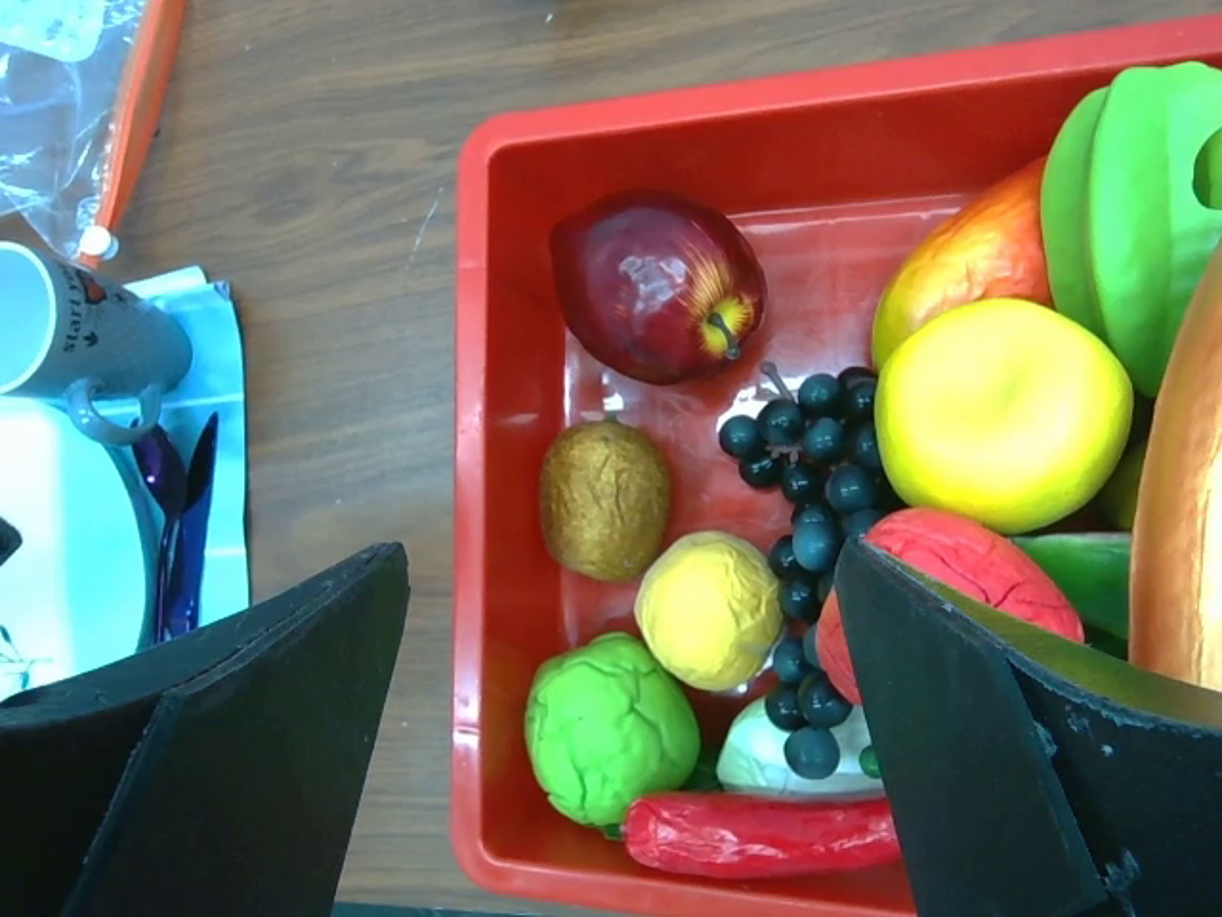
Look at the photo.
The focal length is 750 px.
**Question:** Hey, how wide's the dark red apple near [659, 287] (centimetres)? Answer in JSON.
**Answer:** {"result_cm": 7.8}

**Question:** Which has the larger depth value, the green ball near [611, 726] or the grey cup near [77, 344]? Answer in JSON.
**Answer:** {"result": "grey cup"}

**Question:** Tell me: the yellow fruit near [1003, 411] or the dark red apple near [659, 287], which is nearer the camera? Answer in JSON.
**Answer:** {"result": "yellow fruit"}

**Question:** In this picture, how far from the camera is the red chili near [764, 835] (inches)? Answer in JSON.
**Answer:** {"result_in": 9.5}

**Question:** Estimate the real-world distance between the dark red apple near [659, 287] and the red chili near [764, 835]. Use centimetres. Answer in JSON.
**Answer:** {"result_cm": 18.8}

